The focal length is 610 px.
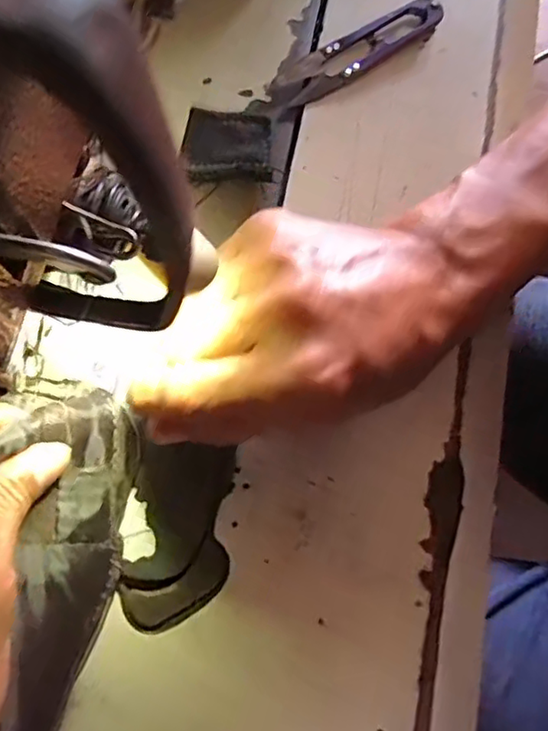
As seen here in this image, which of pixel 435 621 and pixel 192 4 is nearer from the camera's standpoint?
pixel 435 621

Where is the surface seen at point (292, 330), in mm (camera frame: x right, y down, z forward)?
(6, -12, 194)

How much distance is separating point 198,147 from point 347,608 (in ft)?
0.683

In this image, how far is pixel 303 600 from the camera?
26.1 cm

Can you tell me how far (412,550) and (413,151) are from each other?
0.182 m

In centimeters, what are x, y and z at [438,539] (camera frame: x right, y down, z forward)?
(6.5, 6.6, 27.2)

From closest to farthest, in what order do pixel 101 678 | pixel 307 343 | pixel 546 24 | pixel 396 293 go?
pixel 307 343 → pixel 396 293 → pixel 101 678 → pixel 546 24

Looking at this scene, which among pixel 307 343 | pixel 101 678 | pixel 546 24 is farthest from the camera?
pixel 546 24

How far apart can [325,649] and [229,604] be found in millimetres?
40

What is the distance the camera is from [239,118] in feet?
0.933

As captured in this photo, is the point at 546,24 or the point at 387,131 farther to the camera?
the point at 546,24

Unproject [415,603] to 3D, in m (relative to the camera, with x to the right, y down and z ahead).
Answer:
(0.054, 0.089, 0.267)

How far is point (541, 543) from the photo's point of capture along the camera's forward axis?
1.731 ft

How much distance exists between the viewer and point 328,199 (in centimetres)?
29.0

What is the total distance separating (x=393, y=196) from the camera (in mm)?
293

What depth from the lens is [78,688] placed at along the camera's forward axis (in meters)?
0.245

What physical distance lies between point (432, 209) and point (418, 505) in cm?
12.1

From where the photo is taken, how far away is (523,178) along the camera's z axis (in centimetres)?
24.5

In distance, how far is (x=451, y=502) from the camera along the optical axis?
275 mm

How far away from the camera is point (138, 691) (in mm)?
248

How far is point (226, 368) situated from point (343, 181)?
0.137 meters

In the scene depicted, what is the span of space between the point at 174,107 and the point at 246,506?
0.620ft

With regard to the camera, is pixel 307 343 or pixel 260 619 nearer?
pixel 307 343
